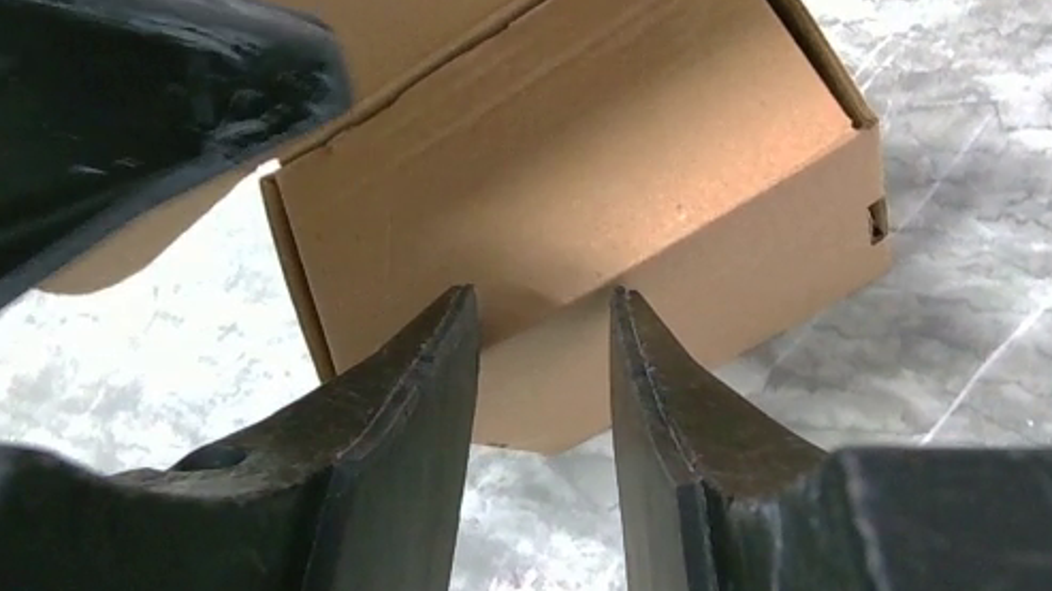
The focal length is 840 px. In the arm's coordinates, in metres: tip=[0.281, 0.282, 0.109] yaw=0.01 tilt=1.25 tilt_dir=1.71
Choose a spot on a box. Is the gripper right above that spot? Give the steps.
Box: at (604, 94)
Going straight down, the gripper lands at: (544, 312)
Gap right in the image ≈ 0.013 m
Gap up in the image ≈ 0.039 m
Image right, in the arm's axes = (cos(yaw), sin(yaw)) = (cos(0.01), sin(0.01)) = (1.000, 0.010)
Image up, in the arm's axes = (-sin(yaw), cos(yaw)) = (-0.010, 1.000)
Move = gap right * image right + gap up * image up = 0.013 * (1.000, 0.010) + 0.039 * (-0.010, 1.000) = (0.013, 0.039) m
New position = tip + move = (0.281, 0.282) + (0.013, 0.039) = (0.294, 0.321) m
Length of the move = sqrt(0.013^2 + 0.039^2) = 0.041 m
Lined up (within 0.02 m)? 0.041 >= 0.02, so no
